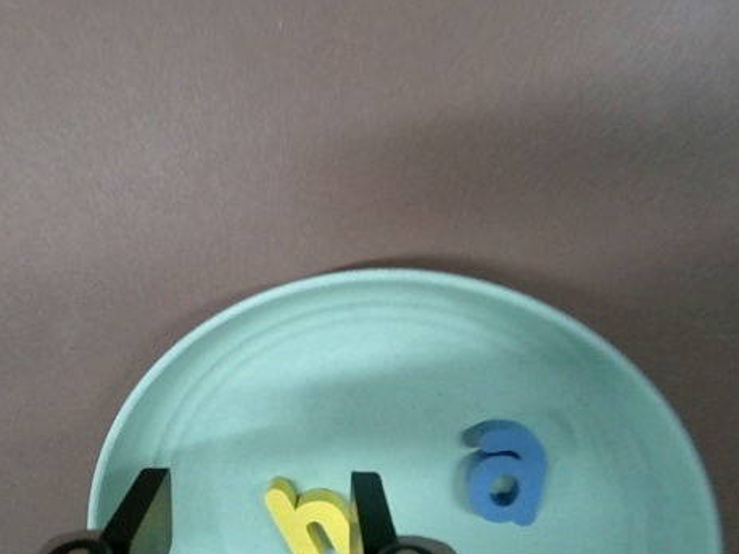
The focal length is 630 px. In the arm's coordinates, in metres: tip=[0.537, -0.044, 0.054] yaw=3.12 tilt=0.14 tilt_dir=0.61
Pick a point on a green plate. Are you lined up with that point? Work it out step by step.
Green plate: pixel (327, 377)
Going straight down, the gripper lands at: (286, 437)
Error right in the image ≈ 0.015 m
Error up in the image ≈ 0.022 m
Image right, in the arm's axes = (cos(yaw), sin(yaw)) = (cos(3.12), sin(3.12)) = (-1.000, 0.022)
Image up, in the arm's axes = (-sin(yaw), cos(yaw)) = (-0.022, -1.000)
Move = error right × image right + error up × image up = 0.015 × (-1.000, 0.022) + 0.022 × (-0.022, -1.000) = (-0.015, -0.022) m
Target = tip + move = (0.537, -0.044) + (-0.015, -0.022) = (0.522, -0.066) m
Distance to move = √((-0.015)² + (-0.022)²) = 0.027 m
Lined up (within 0.02 m)? 0.027 ≥ 0.02, so no
